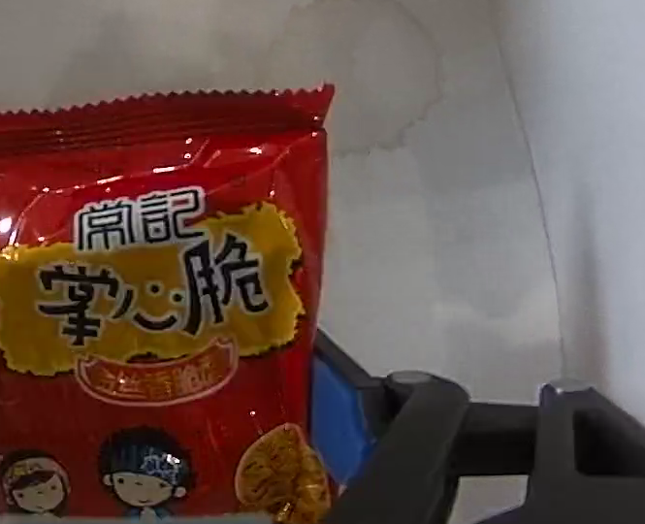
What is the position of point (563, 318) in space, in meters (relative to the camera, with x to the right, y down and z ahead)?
(0.068, 0.017, 0.196)

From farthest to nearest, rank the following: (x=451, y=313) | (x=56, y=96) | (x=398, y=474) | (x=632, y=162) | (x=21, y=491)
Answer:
(x=56, y=96)
(x=451, y=313)
(x=632, y=162)
(x=21, y=491)
(x=398, y=474)

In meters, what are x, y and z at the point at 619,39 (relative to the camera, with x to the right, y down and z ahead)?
(0.062, -0.041, 0.134)

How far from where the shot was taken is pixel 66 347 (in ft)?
0.384

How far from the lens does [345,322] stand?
205 mm

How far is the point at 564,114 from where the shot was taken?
0.174 metres

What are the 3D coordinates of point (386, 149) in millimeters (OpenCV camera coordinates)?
(19, -32, 213)

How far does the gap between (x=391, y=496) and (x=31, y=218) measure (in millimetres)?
79

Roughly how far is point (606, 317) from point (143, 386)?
11.0 centimetres

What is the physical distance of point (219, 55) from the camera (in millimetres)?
223

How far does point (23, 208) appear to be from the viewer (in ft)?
0.386

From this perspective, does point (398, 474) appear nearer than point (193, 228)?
Yes

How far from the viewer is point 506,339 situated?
0.200 m

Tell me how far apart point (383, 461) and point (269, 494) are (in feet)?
0.155

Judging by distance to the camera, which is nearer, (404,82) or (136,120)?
(136,120)

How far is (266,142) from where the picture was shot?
0.405 feet

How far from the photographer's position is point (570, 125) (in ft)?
0.568

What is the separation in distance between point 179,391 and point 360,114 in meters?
0.122

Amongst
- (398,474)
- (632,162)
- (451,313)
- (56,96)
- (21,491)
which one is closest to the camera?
(398,474)

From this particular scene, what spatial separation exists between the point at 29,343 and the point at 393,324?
0.111m

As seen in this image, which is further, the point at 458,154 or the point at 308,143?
the point at 458,154

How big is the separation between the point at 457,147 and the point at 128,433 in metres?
0.133

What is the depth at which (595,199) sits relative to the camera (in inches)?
6.49
